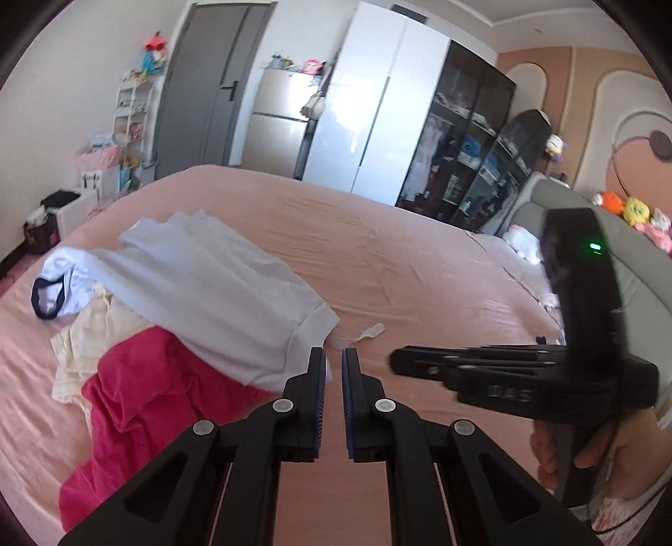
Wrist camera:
What's the z-distance of point 262,129 from the camera in metres? Number only.
1.63
Depth to point 426,122, please. Report lengths in metres. Number only.
1.66
Checking: how far is point 410,336 from my camera right now in metres? Number only.
0.41
